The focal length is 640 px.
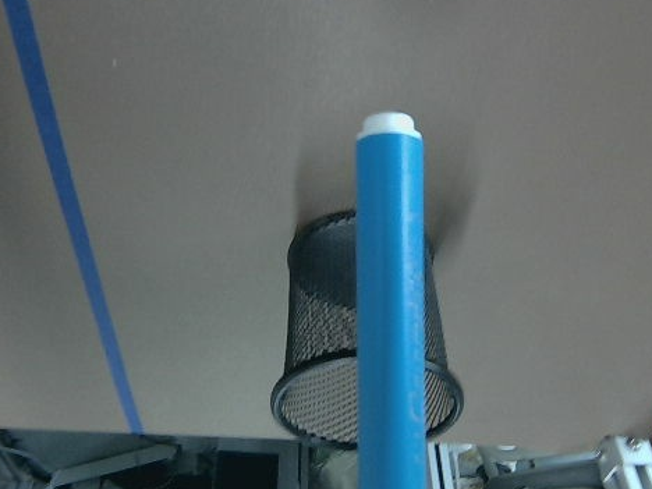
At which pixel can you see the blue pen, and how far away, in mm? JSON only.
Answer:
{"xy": [390, 330], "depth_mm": 121}

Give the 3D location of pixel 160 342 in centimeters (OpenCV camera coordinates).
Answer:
(-11.9, 7.0, 46.4)

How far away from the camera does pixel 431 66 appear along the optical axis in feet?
0.966

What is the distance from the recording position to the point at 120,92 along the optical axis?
30.8 cm

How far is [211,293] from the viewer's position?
421 millimetres

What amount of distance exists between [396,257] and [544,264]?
30.3 cm

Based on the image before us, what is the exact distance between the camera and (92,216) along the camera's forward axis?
0.370 m

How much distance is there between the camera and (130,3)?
0.898ft

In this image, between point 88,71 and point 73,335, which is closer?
point 88,71

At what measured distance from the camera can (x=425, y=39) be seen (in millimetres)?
284

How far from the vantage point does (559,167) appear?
13.37 inches

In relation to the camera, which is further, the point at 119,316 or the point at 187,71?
the point at 119,316

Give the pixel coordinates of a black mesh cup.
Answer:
(316, 316)

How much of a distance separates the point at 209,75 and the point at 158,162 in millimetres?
63

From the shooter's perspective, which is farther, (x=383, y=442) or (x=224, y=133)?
(x=224, y=133)

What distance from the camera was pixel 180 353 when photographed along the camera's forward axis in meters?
0.475

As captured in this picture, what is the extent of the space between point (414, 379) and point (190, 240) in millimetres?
282

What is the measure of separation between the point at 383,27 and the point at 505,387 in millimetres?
341

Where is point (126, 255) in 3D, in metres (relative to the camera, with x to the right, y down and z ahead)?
(-0.122, 0.007, 0.394)
